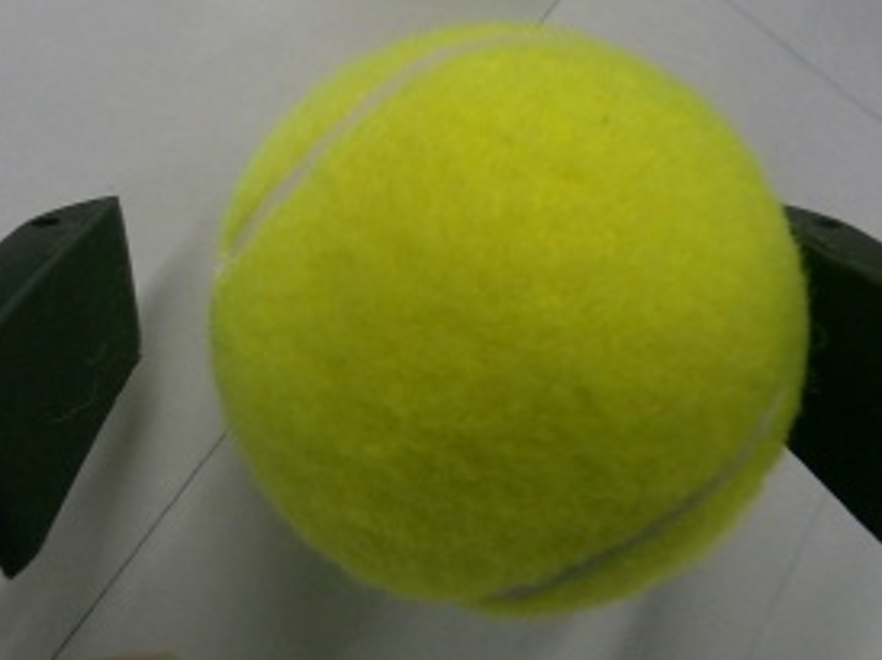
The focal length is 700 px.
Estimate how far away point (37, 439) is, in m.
0.070
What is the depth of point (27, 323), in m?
0.069
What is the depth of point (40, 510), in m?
0.071
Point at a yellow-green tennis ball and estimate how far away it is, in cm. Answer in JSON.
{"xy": [510, 320], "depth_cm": 5.4}
